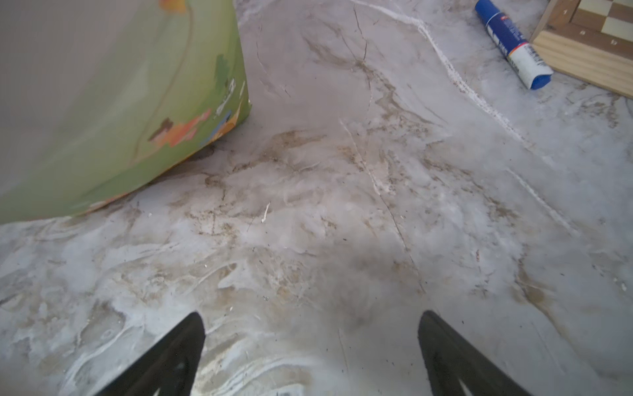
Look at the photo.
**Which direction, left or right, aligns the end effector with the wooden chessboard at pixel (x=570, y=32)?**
right

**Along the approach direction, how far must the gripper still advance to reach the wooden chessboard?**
7.9 inches

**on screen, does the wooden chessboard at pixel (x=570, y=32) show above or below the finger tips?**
above

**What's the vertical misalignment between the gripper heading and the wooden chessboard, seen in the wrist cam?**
up by 5.0 inches

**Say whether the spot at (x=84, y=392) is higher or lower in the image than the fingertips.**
lower

